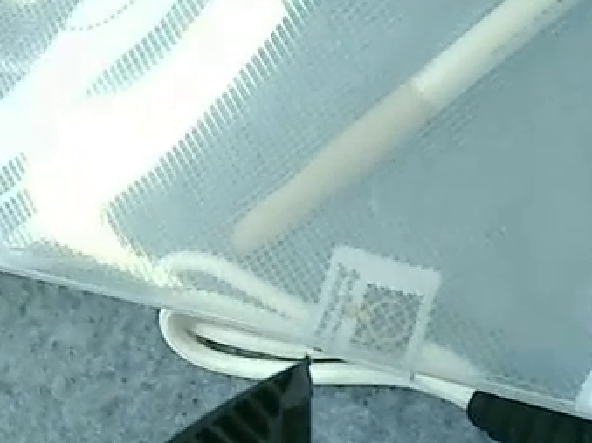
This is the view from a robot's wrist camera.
Question: Okay, the spot at pixel 262,42 versus the spot at pixel 591,206: which one's closer to the camera?
Answer: the spot at pixel 591,206

Question: need distance the beige pencil at 463,70 to the spot at pixel 591,206
Answer: 0.043 m

Question: What is the depth value of the beige pencil at 463,70?
Answer: 0.183 m

